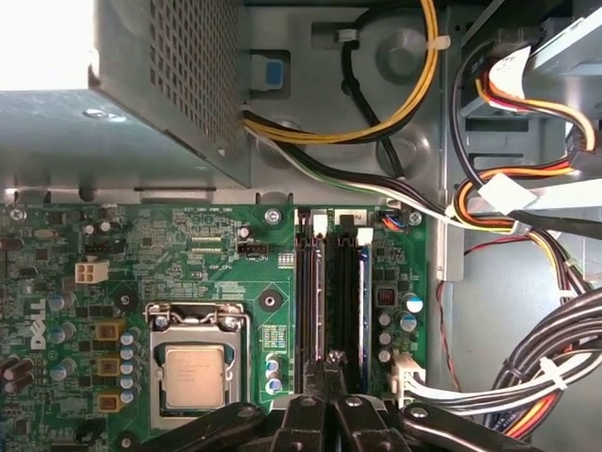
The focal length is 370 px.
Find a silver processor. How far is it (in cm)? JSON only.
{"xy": [195, 376], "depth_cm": 18.7}
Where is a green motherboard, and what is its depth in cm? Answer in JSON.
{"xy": [217, 273], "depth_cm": 19.2}
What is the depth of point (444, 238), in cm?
19.8
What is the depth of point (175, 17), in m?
0.082
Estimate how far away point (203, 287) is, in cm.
19.2
